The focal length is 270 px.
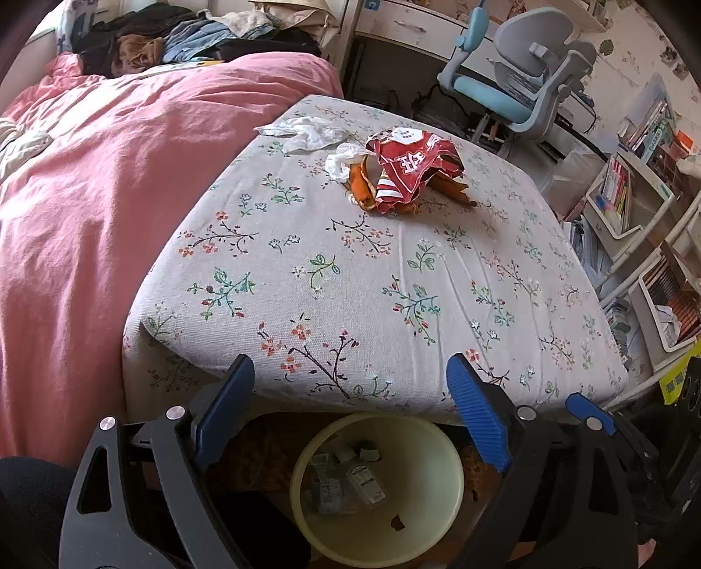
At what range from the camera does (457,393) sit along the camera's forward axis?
0.099 meters

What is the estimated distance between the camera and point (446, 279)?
21.7cm

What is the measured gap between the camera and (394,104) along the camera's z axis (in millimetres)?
1300

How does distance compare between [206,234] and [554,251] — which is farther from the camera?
[554,251]

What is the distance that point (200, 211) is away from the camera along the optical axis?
0.632 ft

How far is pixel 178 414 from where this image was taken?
0.213 feet

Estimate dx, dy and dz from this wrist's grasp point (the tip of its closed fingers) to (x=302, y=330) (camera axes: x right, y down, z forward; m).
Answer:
(-0.027, -0.008, 0.026)

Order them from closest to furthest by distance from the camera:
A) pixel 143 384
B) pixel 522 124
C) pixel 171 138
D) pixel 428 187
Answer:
pixel 143 384
pixel 171 138
pixel 428 187
pixel 522 124

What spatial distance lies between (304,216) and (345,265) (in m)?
0.059

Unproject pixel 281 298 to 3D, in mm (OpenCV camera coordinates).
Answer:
(-42, 8, 167)

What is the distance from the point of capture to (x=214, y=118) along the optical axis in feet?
0.844

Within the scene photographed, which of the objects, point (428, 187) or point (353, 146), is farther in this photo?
point (428, 187)

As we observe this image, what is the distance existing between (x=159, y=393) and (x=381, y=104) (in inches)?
61.29

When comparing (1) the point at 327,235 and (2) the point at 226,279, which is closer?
(2) the point at 226,279

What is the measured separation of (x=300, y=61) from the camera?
0.480 metres

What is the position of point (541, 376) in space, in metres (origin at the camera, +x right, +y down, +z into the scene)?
(0.160, 0.076, 0.174)

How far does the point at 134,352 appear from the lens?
0.138 metres

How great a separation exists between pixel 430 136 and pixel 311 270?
200 mm

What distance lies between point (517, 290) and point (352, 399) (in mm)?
193

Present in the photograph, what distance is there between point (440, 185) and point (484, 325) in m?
0.182

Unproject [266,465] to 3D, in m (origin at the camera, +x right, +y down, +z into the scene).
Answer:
(-0.140, 0.305, 0.369)

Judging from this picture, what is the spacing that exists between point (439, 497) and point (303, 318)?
0.342 m

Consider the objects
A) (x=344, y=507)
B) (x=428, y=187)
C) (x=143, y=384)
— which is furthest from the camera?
(x=344, y=507)

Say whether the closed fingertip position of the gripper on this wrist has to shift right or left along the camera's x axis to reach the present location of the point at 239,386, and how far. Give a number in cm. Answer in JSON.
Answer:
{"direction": "left", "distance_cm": 4.1}

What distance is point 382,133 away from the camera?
278 millimetres

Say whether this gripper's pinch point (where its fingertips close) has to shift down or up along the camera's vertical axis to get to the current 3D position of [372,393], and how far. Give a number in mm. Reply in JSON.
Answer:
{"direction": "down", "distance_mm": 30}

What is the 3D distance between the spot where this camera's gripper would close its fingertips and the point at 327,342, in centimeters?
2.8
